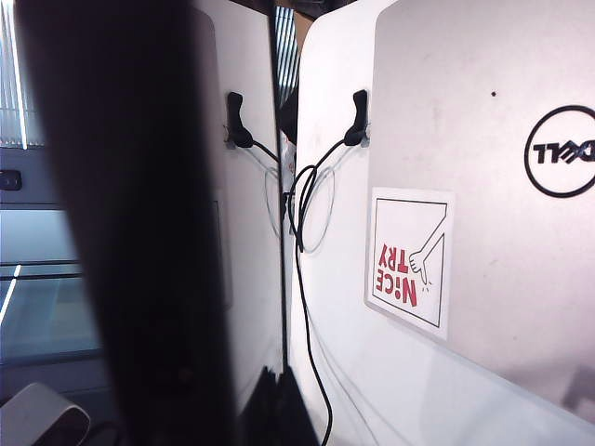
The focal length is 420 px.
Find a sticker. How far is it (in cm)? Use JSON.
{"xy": [410, 243], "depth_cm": 28.7}
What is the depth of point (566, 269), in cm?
18.6
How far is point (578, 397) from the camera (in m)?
0.182
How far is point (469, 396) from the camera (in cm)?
26.3
